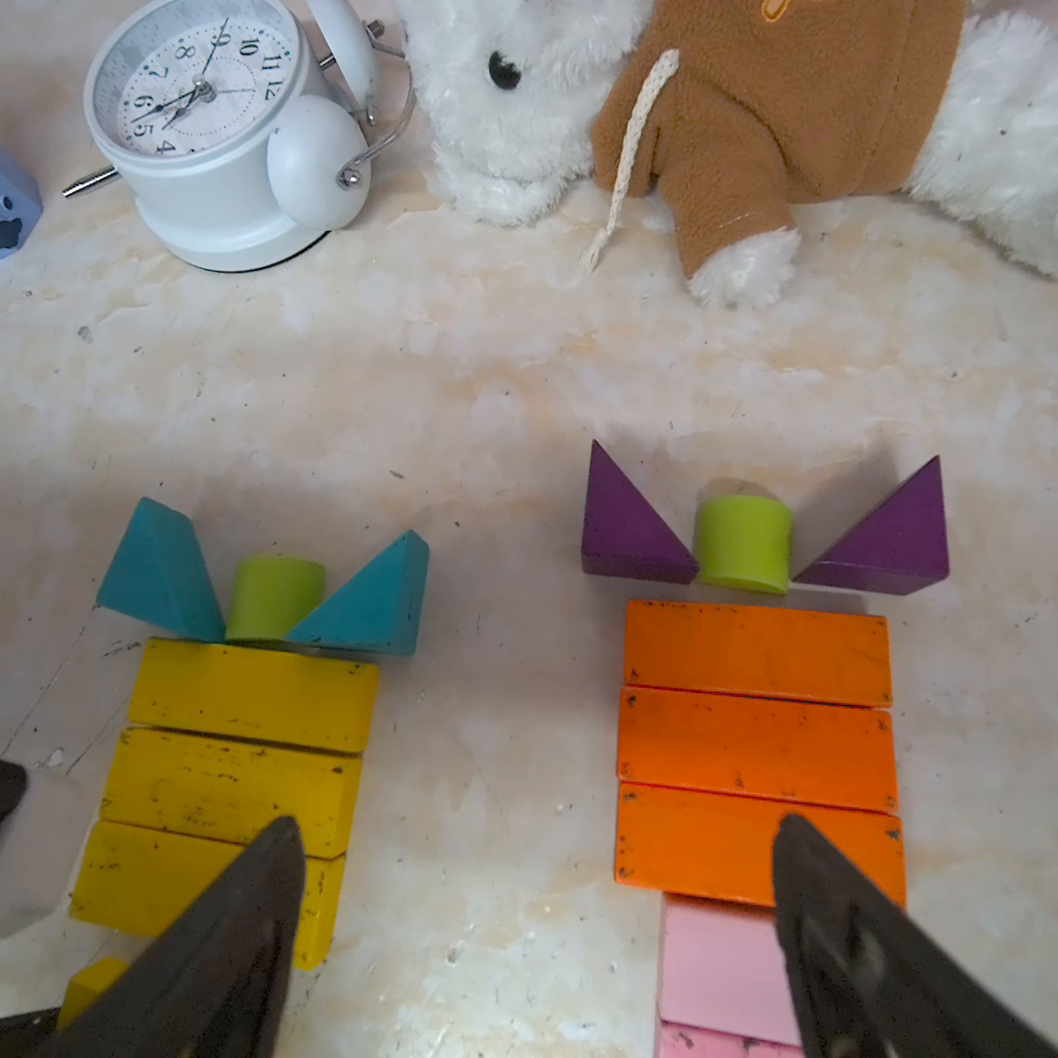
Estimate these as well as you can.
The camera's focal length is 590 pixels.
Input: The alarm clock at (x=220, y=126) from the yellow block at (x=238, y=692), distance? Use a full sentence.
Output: The yellow block at (x=238, y=692) lies at a distance from the alarm clock at (x=220, y=126) of about 229 millimeters.
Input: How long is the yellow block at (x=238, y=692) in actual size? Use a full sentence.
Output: Lengthwise, the yellow block at (x=238, y=692) comes in at around 93 millimeters.
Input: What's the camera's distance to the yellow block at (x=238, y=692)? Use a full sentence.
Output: The camera is separated from the yellow block at (x=238, y=692) by 222 millimeters.
